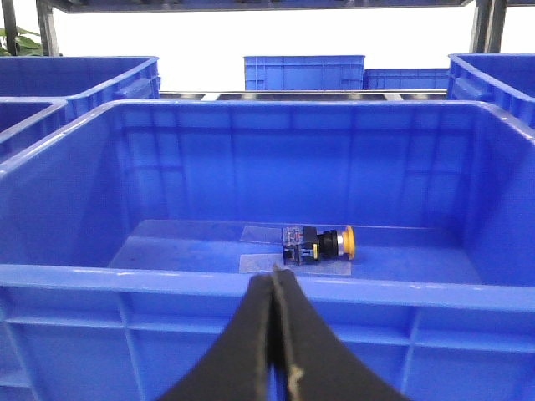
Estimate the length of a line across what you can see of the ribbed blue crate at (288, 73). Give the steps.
Real span ≈ 43.1 cm
Opposite edges: (245, 73), (363, 72)
Span in the image = √((363 - 245)² + (73 - 72)²) = 118 px
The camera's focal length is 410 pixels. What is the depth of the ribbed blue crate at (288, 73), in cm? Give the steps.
Distance = focal length · real span / span in the image = 410 · 43.1 / 118 = 149.8 cm
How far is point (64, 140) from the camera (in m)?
0.38
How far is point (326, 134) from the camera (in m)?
0.48
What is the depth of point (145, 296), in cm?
19.6
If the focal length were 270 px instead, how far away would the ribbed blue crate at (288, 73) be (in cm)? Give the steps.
Distance = focal length · real span / span in the image = 270 · 43.1 / 118 = 98.6 cm
